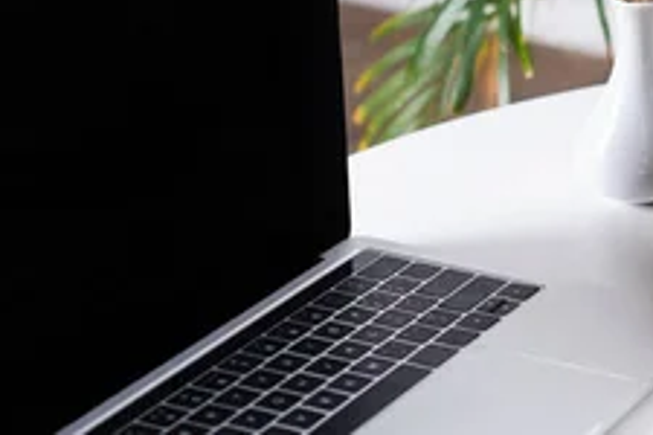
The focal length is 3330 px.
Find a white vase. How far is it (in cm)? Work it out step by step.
Position in the image: (634, 111)
Endpoints: (625, 201), (645, 4)
Span in the image = sqrt((645 - 625)^2 + (201 - 4)^2) = 198 px
Real span ≈ 9.5 cm
Depth = focal length * real span / span in the image = 3330 * 9.5 / 198 = 159.8 cm
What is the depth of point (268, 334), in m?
1.423
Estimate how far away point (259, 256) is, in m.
1.463
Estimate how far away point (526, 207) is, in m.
1.604
